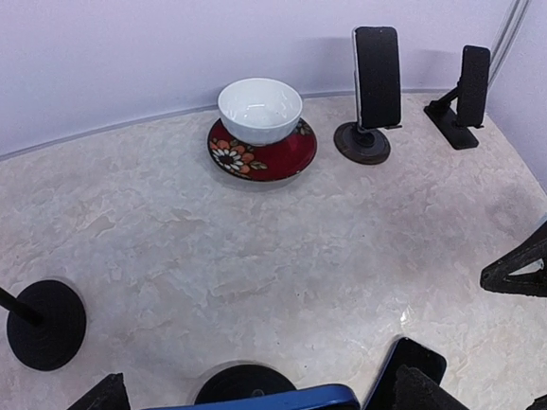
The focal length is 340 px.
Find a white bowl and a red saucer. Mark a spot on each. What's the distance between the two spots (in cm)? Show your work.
White bowl: pixel (260, 109), depth ≈ 48.6 cm
Red saucer: pixel (281, 160), depth ≈ 46.9 cm
Offset across the image ≈ 8.8 cm
Depth offset = 48.6 − 46.9 = 1.7 cm
Distance = √(offset across the image² + depth offset²) = √(8.8² + 1.7²) = 9.0 cm
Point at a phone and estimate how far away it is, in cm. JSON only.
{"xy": [477, 57], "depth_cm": 42.3}
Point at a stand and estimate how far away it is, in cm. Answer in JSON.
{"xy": [439, 111], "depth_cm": 55.9}
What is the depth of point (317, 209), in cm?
43.7
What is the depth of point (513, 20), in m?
0.47
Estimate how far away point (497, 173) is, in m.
0.50
